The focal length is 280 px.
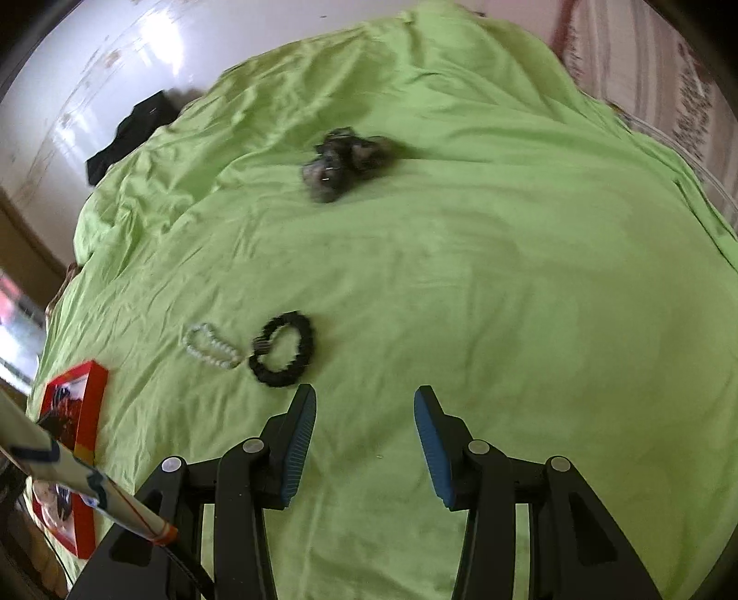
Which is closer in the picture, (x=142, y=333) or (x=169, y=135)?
(x=142, y=333)

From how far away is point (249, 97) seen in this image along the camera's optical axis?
0.307 meters

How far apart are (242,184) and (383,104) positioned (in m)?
0.229

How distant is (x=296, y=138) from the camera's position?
32.9 centimetres

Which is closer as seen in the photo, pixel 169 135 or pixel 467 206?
pixel 467 206

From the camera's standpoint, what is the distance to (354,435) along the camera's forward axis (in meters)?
0.146

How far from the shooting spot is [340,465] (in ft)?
0.456

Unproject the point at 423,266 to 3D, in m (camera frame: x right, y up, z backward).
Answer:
(0.043, 0.037, -0.197)

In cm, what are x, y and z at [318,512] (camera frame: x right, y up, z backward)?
(-2.5, -10.5, -12.7)

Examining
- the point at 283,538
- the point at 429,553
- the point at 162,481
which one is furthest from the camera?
the point at 283,538

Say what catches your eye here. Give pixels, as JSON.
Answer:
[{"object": "black bracelet", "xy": [282, 348]}]

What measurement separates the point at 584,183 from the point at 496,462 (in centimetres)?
25.2

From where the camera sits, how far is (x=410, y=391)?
5.93 inches

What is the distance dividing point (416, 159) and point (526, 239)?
162mm

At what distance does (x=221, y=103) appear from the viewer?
0.311 metres

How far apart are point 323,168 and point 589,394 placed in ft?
0.993

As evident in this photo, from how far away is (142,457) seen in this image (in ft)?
0.559

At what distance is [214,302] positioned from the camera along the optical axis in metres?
0.246
